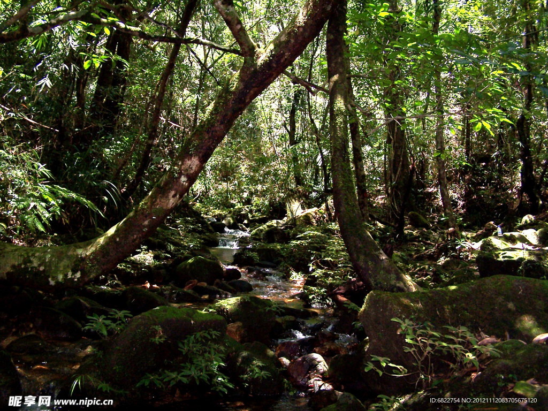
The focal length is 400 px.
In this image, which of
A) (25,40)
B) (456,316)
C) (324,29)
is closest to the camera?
(456,316)

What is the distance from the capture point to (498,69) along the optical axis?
468 centimetres

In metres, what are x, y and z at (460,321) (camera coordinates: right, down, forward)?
(1.78, 1.11, 3.87)

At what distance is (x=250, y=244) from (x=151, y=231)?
8.24 meters

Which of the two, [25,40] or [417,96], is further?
[417,96]

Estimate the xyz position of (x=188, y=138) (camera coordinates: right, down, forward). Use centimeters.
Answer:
(-95, -75, 449)

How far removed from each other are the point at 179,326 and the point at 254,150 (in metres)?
8.36

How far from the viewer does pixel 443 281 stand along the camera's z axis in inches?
272

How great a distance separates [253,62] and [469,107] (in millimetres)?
3101

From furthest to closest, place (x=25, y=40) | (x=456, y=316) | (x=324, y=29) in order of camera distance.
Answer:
(x=324, y=29) → (x=25, y=40) → (x=456, y=316)

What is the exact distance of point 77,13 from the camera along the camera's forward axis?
3.86 metres

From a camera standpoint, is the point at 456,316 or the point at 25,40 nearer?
the point at 456,316

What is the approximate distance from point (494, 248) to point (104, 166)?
7343 mm

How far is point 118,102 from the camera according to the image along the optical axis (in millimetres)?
7582

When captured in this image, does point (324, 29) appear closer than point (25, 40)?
No

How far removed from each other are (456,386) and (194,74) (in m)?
9.21

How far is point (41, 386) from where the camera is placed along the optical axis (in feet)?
12.0

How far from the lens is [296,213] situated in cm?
1287

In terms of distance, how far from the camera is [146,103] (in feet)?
24.5

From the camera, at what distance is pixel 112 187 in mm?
6828

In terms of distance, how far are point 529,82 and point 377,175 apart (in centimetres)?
692

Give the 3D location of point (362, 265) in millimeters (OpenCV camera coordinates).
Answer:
(993, 673, 4562)

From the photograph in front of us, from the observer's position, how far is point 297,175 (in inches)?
428
